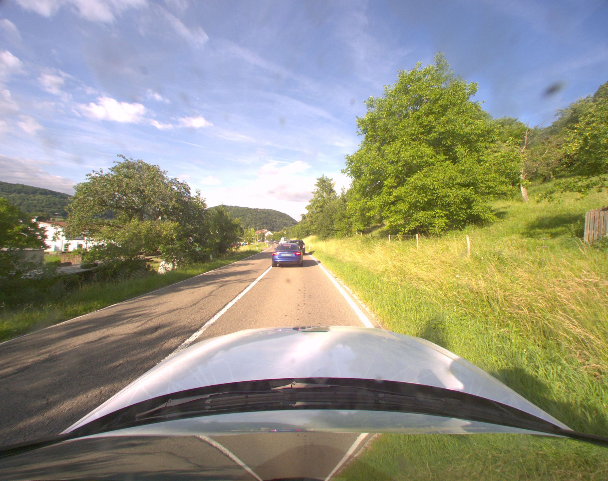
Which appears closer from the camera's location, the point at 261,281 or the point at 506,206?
the point at 261,281

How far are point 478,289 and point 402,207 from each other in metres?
9.03

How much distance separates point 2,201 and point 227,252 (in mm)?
17439

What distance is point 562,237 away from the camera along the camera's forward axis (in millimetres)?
8282

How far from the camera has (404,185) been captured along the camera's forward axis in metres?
13.4

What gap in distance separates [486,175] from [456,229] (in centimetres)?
334

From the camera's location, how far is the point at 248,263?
51.7ft

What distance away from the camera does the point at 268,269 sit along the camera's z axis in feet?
40.0

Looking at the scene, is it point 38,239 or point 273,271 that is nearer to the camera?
point 38,239

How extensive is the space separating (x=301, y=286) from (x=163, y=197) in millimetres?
10713

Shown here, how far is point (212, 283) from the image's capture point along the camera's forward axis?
826 cm

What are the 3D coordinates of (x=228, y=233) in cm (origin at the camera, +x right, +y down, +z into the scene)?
(-799, -57, 2271)

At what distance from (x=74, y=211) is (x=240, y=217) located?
12327 millimetres

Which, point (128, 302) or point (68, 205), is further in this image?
point (68, 205)

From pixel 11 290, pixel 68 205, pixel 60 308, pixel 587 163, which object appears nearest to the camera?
pixel 60 308

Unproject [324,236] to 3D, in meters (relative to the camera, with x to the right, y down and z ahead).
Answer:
(3.17, -0.44, 43.43)

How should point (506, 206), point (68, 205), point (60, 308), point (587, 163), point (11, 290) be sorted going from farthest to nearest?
point (506, 206) > point (68, 205) > point (587, 163) > point (11, 290) > point (60, 308)

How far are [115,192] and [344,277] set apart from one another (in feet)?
43.5

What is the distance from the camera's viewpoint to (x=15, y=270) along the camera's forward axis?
530 centimetres

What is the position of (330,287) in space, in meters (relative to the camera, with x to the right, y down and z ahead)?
(0.69, 1.51, 7.16)

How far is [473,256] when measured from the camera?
7.63 metres

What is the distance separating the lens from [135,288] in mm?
6994

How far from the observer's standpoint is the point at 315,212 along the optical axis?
154 ft
